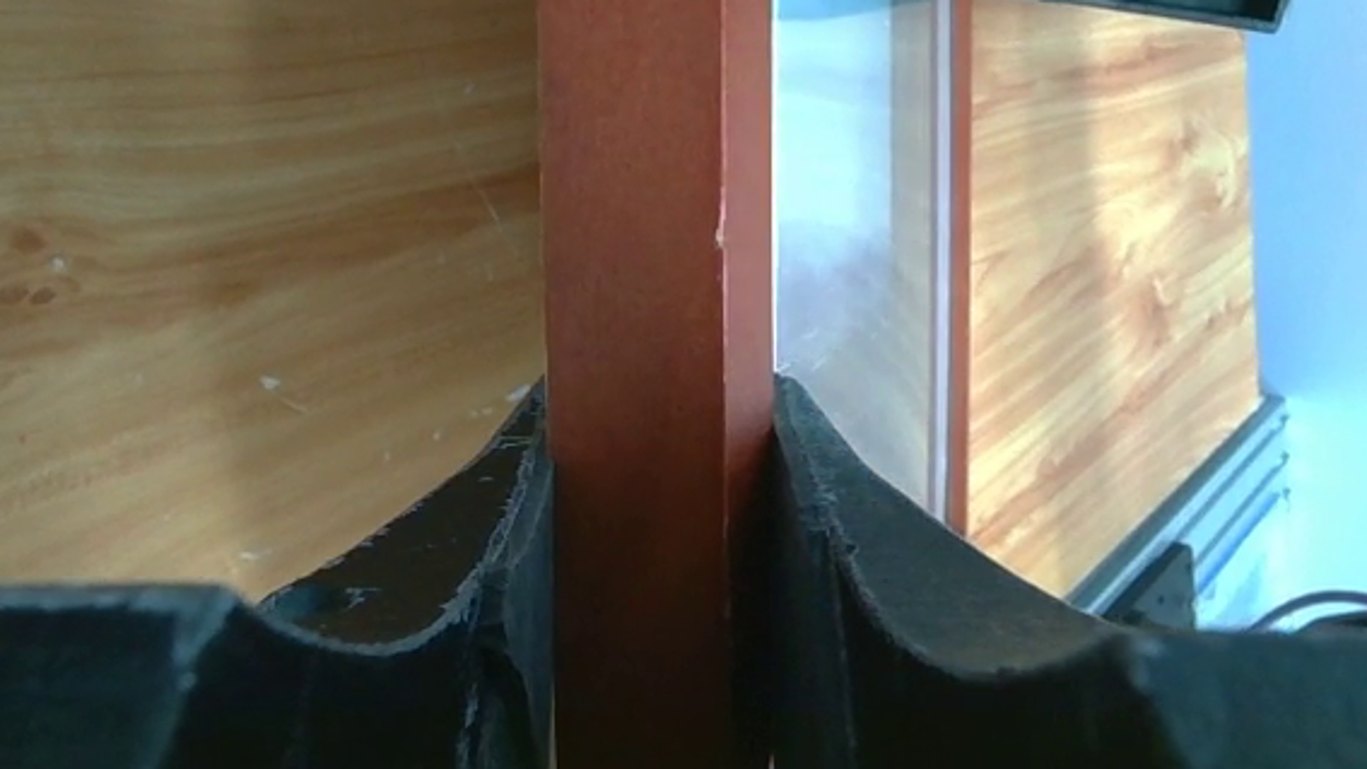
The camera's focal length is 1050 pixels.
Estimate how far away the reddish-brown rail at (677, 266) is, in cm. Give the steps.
True size: about 2.4 cm
Edge pixels: (543, 267), (769, 266)
Apparent size = sqrt((769 - 543)^2 + (267 - 266)^2) = 226 px
Depth = focal length * true size / apparent size = 1050 * 2.4 / 226 = 11.2 cm
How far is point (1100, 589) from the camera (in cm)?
55.8
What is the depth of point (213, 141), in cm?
22.8
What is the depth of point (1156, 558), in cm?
60.2
